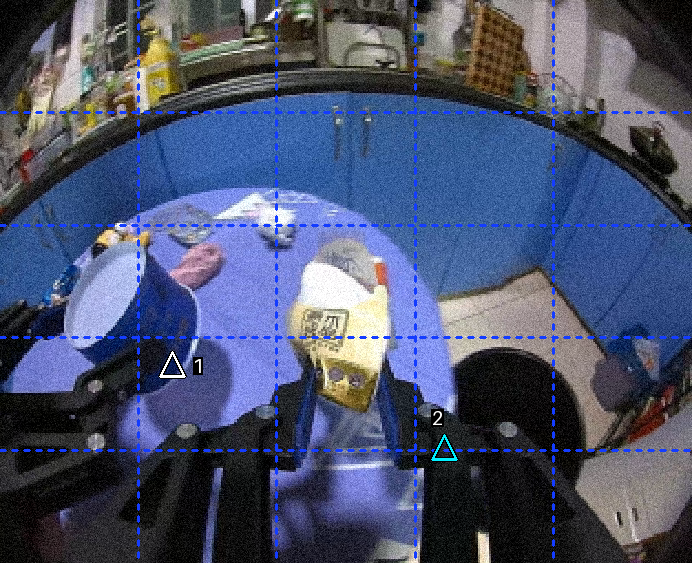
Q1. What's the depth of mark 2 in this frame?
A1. About 60 mm

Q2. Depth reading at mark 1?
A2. About 115 mm

